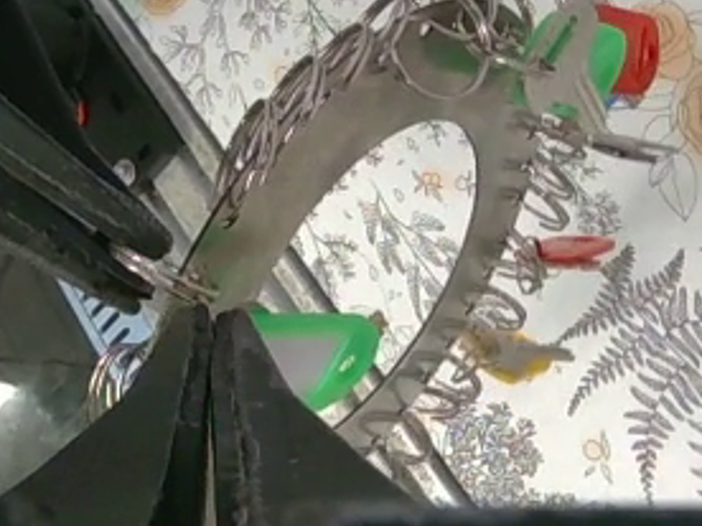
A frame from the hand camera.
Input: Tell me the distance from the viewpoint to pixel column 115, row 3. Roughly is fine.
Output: Maybe 0.54 m.
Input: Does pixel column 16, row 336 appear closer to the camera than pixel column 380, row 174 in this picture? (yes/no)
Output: No
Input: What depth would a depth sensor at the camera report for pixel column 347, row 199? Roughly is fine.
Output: I'd say 0.47 m.
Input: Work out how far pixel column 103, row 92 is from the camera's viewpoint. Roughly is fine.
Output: 0.53 m or so.
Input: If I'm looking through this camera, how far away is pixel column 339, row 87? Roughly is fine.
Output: Somewhere near 0.17 m.
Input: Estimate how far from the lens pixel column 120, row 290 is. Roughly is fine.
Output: Depth: 0.15 m.
